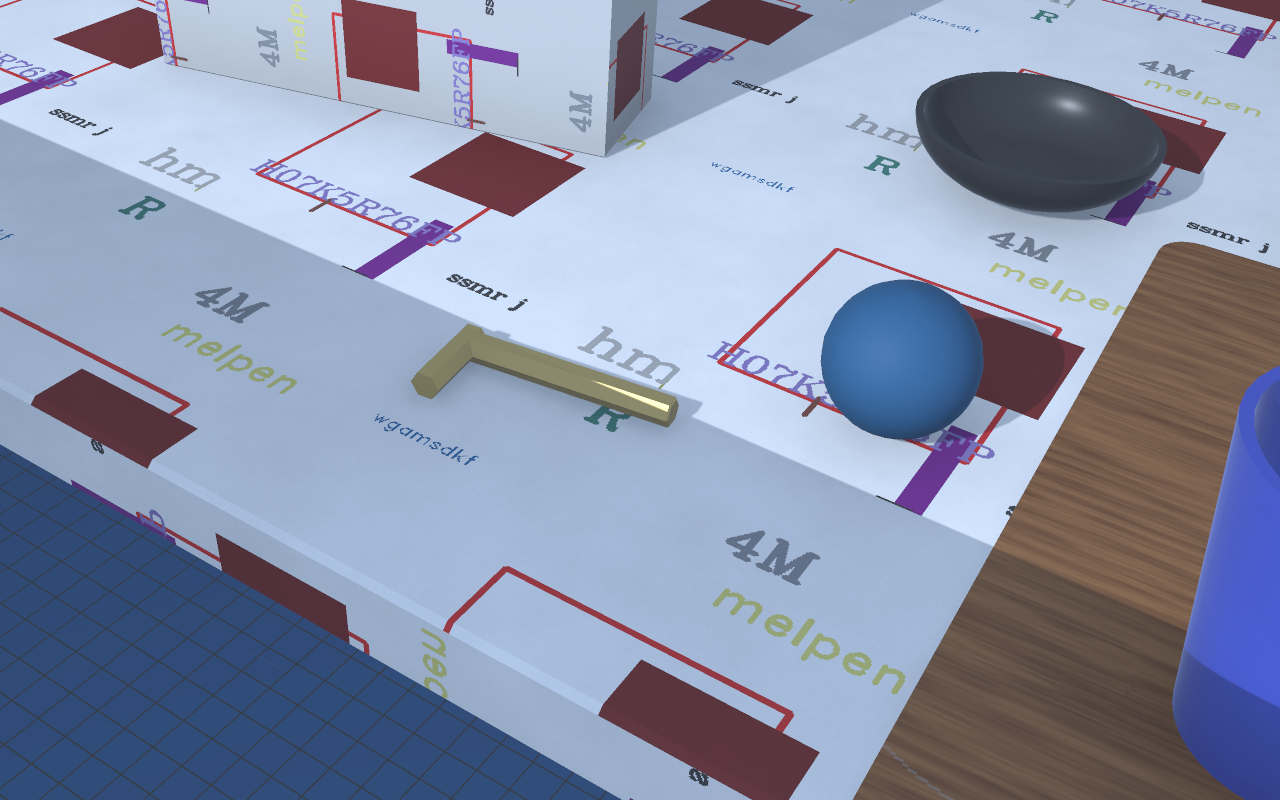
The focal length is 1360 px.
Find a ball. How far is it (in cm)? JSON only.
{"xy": [902, 359], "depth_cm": 36.8}
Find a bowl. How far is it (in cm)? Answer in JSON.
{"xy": [1038, 140], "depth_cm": 54.8}
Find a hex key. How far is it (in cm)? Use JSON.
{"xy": [543, 375], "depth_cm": 40.4}
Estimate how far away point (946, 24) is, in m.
0.653
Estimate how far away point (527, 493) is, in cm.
37.0
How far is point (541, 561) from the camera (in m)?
0.350
